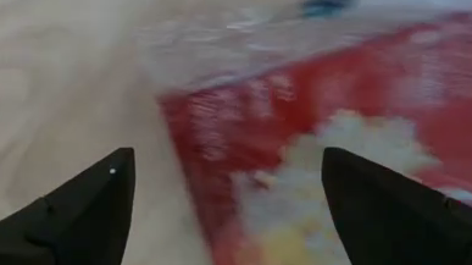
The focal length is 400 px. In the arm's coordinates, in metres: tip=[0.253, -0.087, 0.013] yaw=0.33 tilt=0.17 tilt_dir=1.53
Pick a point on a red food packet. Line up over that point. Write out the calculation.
Red food packet: pixel (403, 94)
Where the gripper would land: (222, 149)
Gap right in the picture ≈ 0.054 m
Gap up in the picture ≈ 0.016 m
Picture right, in the arm's axes = (cos(yaw), sin(yaw)) = (cos(0.33), sin(0.33)) = (0.946, 0.324)
Picture up, in the arm's axes = (-sin(yaw), cos(yaw)) = (-0.324, 0.946)
Move = gap right * picture right + gap up * picture up = 0.054 * (0.946, 0.324) + 0.016 * (-0.324, 0.946) = (0.046, 0.033) m
Target = tip + move = (0.253, -0.087) + (0.046, 0.033) = (0.299, -0.054) m
Distance to move = sqrt(0.046^2 + 0.033^2) = 0.057 m
Lined up before the move (within 0.02 m)? 0.057 >= 0.02, so no
